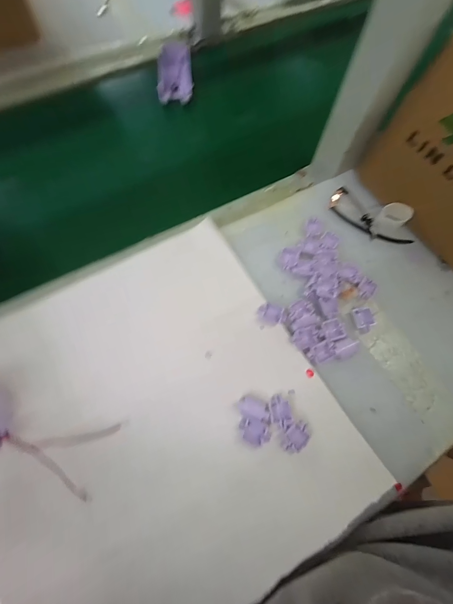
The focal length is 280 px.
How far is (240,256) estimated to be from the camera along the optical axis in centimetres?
31.8

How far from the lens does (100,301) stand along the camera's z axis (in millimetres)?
320

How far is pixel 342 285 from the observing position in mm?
301

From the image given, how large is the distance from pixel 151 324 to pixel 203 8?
0.50 m

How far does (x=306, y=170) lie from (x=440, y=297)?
0.736 ft

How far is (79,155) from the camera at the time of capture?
538 millimetres

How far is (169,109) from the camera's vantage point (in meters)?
0.43

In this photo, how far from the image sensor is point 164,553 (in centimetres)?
25.3

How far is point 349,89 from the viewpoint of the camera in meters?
0.28

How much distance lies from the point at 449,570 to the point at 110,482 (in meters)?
0.25

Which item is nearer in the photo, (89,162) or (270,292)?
(270,292)

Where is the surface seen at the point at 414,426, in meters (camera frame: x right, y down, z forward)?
(0.176, 0.116, 0.275)

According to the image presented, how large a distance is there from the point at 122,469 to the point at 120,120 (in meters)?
0.61

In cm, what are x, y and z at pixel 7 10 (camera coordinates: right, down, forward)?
(-36.3, -48.4, 44.6)

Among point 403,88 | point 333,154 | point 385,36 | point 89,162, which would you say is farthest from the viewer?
point 89,162

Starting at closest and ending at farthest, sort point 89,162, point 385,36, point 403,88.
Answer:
point 385,36 < point 403,88 < point 89,162

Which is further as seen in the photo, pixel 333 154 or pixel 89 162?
pixel 89 162

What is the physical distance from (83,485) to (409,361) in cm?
32.6

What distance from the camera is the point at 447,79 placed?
23.2cm

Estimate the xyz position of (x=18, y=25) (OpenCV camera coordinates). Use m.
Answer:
(-0.359, -0.478, 0.466)

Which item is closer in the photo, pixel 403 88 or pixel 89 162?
pixel 403 88

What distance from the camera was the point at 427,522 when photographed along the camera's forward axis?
20.7cm
